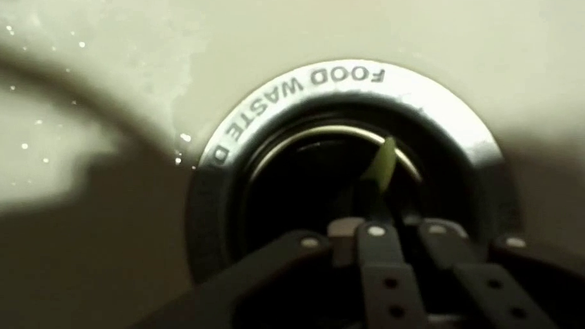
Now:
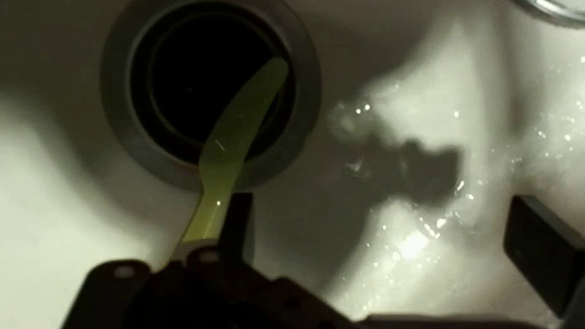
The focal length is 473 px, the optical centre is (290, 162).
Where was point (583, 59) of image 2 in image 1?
out of view
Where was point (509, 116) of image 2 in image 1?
out of view
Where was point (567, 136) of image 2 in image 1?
out of view
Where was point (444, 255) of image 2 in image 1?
out of view
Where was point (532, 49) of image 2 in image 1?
out of view
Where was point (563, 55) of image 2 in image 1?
out of view
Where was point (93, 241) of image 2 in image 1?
out of view
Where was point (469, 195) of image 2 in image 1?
out of view
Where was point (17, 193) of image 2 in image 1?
out of view
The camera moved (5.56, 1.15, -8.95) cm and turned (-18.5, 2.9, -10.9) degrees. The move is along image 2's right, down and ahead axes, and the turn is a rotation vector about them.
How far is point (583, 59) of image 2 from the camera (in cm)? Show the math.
Same point in image 1: out of view, so can't triangulate
Estimated depth ≈ 25.3 cm
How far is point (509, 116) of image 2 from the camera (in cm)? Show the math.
Same point in image 1: out of view, so can't triangulate
Estimated depth ≈ 25.9 cm
